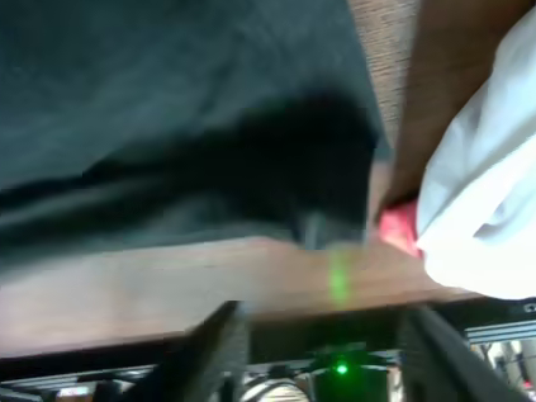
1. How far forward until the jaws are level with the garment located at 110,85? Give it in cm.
3.5 cm
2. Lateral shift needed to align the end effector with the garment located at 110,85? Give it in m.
Left by 0.056 m
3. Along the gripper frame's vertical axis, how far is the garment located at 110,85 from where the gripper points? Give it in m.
Up by 0.047 m
